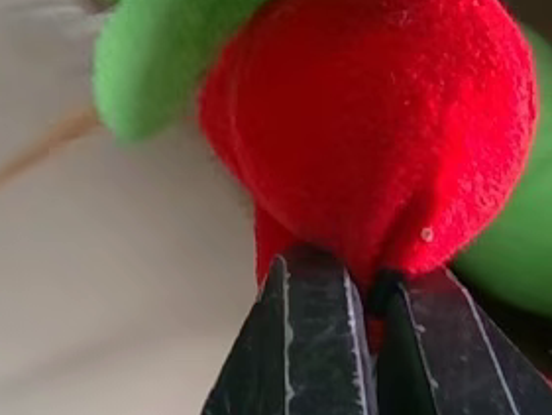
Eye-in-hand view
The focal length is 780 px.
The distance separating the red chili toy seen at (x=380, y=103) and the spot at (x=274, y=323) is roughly 2.9 centimeters.
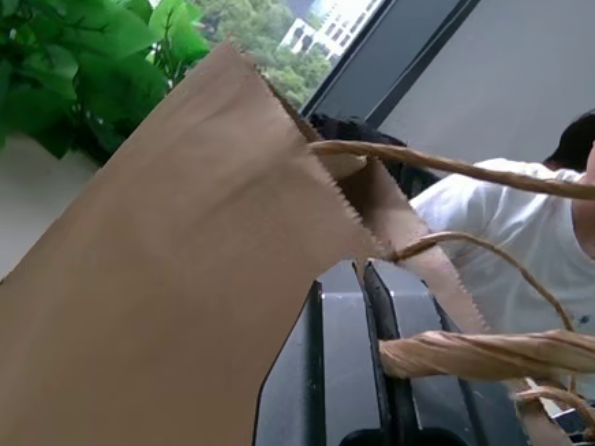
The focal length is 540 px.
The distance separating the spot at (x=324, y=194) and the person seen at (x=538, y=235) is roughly 79.8 centimeters.
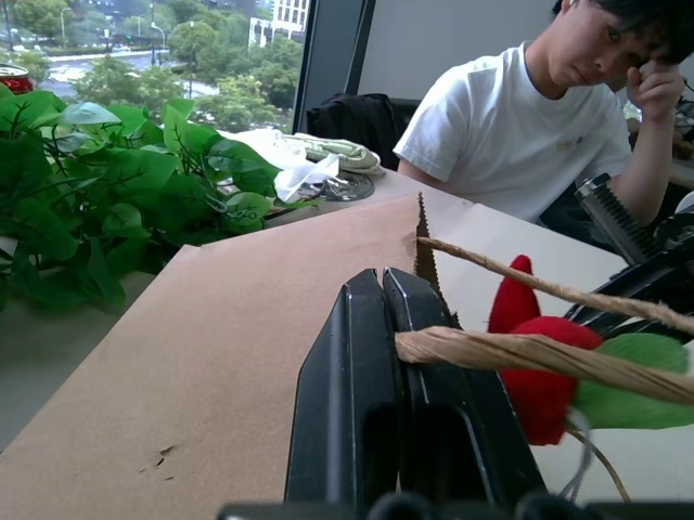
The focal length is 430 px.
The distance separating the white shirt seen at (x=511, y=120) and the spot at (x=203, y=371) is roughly 83.4 centimeters.
